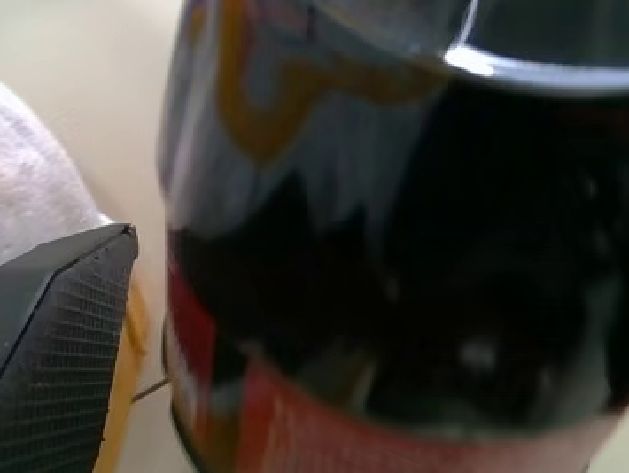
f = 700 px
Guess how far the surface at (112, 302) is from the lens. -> Roughly 93 millimeters from the viewpoint.
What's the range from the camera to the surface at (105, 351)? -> I'd say 89 millimeters.
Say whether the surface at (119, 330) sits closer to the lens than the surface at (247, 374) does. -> nope
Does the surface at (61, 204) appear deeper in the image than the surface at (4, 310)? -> yep
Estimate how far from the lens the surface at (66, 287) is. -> Somewhere near 77 millimeters.
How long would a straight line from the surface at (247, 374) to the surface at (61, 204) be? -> approx 45 millimeters
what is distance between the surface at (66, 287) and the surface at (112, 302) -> Estimated: 15 millimeters.
